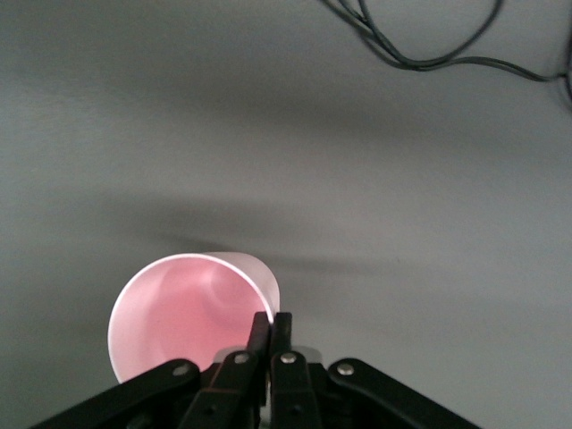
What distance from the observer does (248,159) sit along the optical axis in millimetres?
293

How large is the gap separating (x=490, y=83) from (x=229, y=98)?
220 millimetres

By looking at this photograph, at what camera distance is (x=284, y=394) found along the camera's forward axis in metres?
0.09

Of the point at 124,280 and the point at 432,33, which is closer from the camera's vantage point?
the point at 432,33

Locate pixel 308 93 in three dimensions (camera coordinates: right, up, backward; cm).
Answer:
(1.7, 10.2, -28.7)

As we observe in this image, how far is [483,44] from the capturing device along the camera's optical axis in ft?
0.93

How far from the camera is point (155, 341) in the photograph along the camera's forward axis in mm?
170

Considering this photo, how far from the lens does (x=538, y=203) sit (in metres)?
0.31

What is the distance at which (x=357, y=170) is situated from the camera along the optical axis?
297 mm

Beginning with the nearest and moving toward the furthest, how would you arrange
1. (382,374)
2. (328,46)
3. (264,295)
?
(382,374) → (264,295) → (328,46)

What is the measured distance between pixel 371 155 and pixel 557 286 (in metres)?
0.21

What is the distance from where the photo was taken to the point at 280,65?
0.928ft

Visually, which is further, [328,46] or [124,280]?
[124,280]

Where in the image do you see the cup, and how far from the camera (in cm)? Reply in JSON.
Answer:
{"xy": [179, 313], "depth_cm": 19.0}

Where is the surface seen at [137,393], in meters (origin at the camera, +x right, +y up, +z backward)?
(-0.045, -0.053, -0.101)

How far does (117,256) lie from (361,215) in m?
0.22

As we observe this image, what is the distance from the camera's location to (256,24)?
0.911ft

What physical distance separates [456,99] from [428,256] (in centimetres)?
13.7
